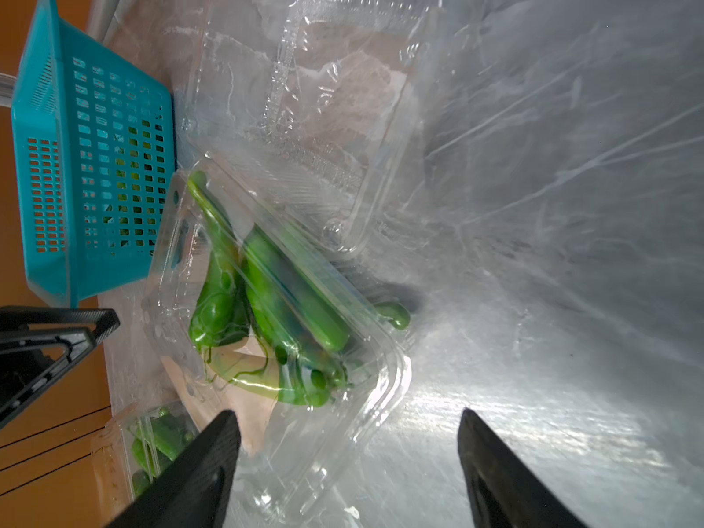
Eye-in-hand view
please estimate depth for the surface at x=55, y=219
Round it.
Answer:
Approx. 0.48 meters.
From where this photo was taken, how far away is the surface at x=672, y=474? Round it.
Answer:
Approx. 0.11 meters.
please estimate depth for the surface at x=594, y=486
Round it.
Answer:
Approx. 0.13 meters.
The surface at x=125, y=506 — depth? Round it.
Answer:
Approx. 0.36 meters.
